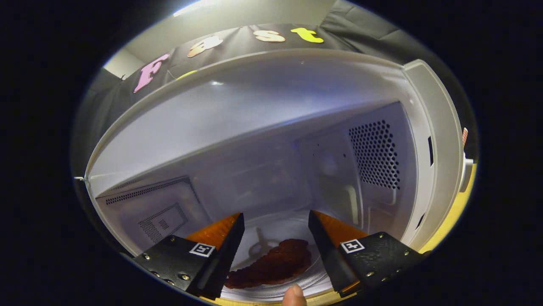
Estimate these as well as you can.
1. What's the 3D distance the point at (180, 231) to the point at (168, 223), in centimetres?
3.3
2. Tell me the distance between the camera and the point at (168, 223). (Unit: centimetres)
16.7
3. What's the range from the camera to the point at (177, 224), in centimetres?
18.8
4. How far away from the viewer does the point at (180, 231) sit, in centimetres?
18.3
